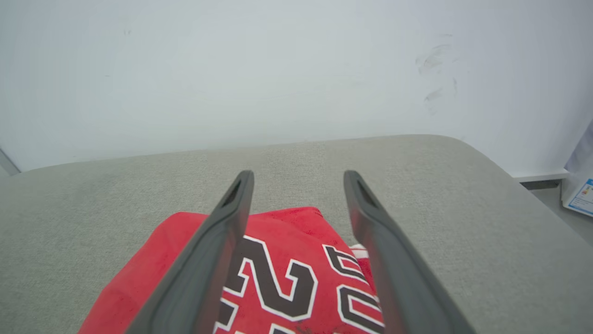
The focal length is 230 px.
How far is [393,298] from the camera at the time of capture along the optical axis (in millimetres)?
60

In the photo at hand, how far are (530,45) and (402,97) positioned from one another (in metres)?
0.323

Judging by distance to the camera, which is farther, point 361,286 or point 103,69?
point 103,69

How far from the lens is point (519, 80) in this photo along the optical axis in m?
0.562

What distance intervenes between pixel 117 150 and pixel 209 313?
844mm

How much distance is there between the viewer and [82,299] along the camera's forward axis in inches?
8.80

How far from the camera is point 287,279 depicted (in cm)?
17.2

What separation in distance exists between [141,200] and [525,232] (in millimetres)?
518

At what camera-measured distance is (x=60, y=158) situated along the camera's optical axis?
72.9cm

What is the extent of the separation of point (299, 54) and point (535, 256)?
54.6 cm

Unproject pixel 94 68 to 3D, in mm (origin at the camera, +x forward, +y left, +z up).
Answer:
(573, 530, 250)

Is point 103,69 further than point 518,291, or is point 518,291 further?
point 103,69

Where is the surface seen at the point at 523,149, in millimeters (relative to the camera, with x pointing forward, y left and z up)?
(671, -708, 45)

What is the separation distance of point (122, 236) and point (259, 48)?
18.61 inches

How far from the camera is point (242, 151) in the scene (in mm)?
461

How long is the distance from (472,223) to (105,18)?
0.823 metres

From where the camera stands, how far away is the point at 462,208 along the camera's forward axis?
28.4cm

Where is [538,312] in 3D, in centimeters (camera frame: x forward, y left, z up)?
(18.0, -21.2, -13.0)

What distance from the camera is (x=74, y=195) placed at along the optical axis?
1.255 feet

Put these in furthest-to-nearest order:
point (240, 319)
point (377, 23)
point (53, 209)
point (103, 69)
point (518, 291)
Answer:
point (103, 69)
point (377, 23)
point (53, 209)
point (518, 291)
point (240, 319)

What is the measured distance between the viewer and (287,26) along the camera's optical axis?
51.7 centimetres

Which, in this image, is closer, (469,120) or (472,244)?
(472,244)

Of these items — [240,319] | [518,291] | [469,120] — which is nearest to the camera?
[240,319]
